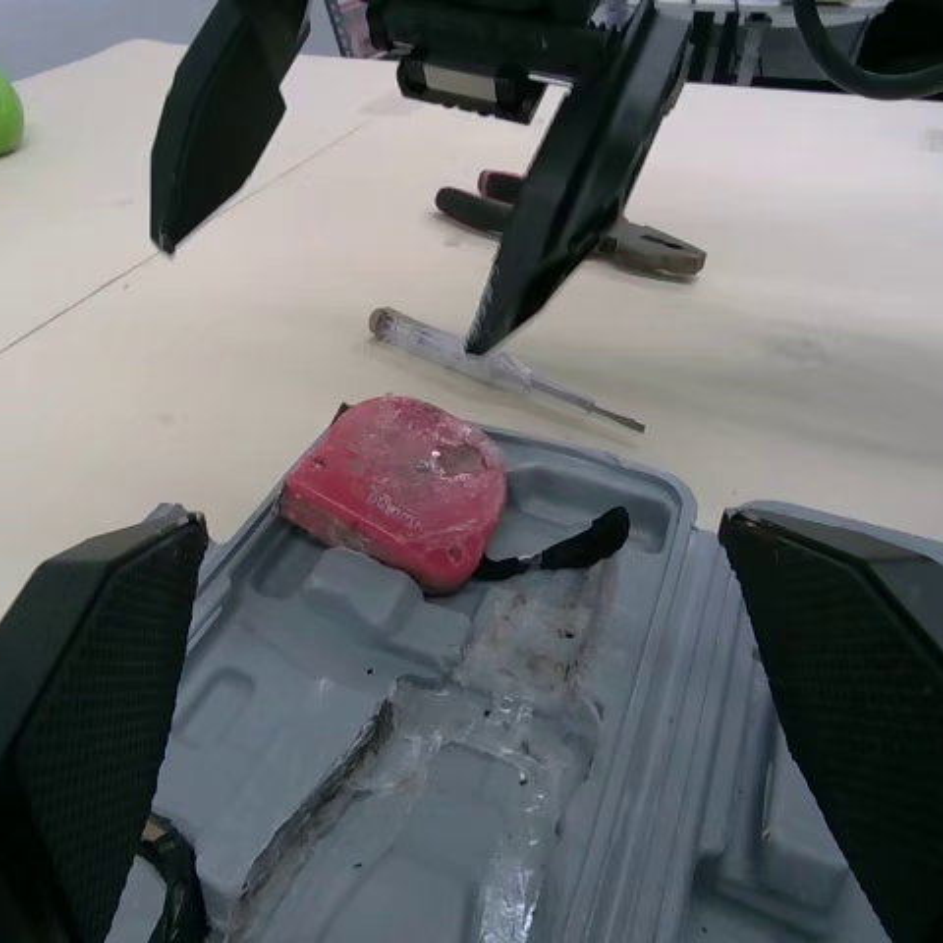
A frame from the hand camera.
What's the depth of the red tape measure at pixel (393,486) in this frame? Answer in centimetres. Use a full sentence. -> The range from the camera to the red tape measure at pixel (393,486) is 23.3 cm.
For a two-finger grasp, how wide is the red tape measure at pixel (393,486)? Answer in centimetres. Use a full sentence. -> Measured across, the red tape measure at pixel (393,486) comes to 6.1 cm.
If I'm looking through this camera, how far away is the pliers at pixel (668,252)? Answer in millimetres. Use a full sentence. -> From the viewpoint of this photo, the pliers at pixel (668,252) is 363 mm away.
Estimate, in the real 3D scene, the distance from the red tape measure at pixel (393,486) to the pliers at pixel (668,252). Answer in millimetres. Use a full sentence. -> A string stretched from the red tape measure at pixel (393,486) to the pliers at pixel (668,252) would measure 214 mm.
